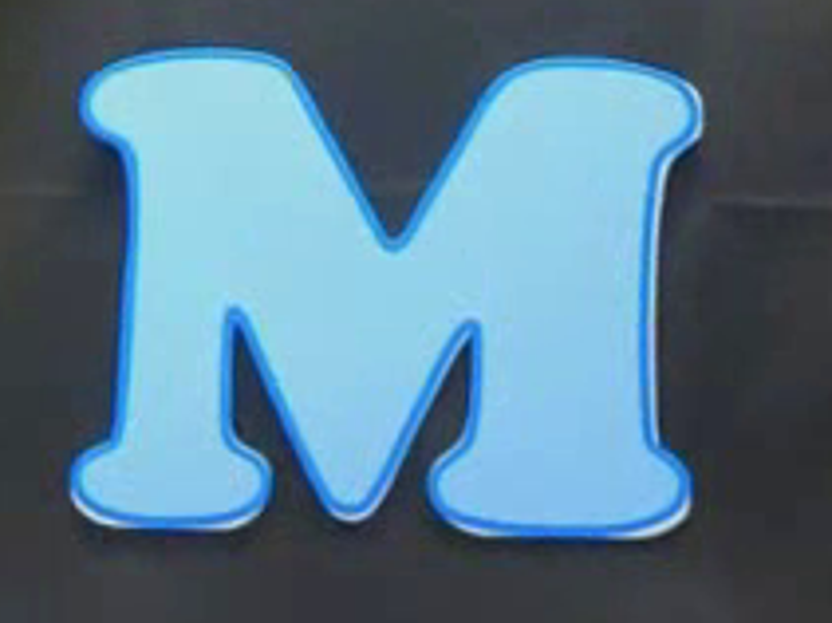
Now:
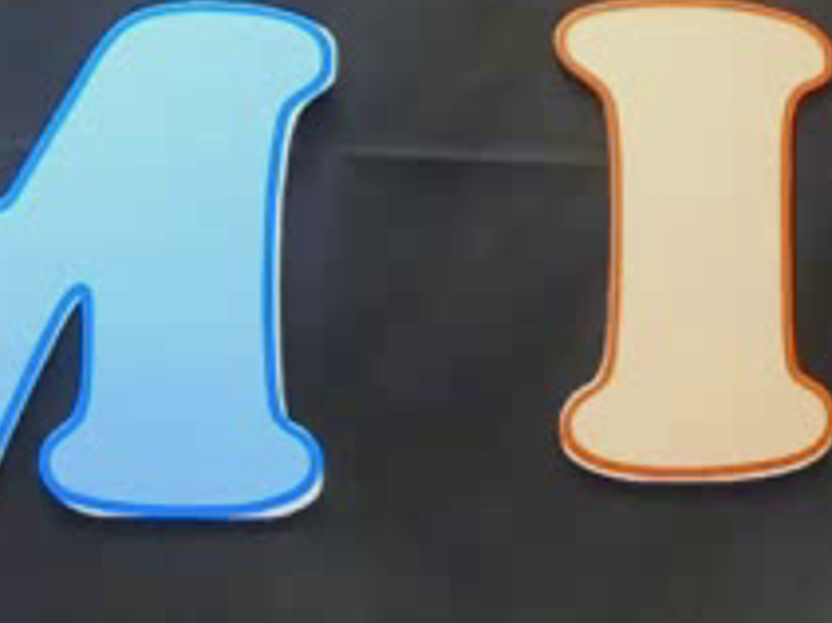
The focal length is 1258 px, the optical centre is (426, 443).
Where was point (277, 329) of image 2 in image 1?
[653, 363]
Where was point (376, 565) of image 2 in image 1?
[730, 582]
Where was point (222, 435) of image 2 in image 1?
[600, 461]
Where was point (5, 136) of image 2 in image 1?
[398, 180]
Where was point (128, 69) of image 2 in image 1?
[512, 119]
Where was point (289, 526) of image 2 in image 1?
[656, 545]
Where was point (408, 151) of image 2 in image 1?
[766, 200]
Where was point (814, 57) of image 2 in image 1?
out of view
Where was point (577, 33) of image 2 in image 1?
out of view
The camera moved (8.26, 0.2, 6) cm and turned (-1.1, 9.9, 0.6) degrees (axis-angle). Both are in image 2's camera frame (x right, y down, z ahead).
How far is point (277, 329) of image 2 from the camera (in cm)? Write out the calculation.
In image 1: (653, 363)
Lens distortion: too large to triangulate
Estimated depth ≈ 62.0 cm
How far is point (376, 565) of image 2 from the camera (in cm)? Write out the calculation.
In image 1: (730, 582)
Lens distortion: too large to triangulate
Estimated depth ≈ 63.0 cm
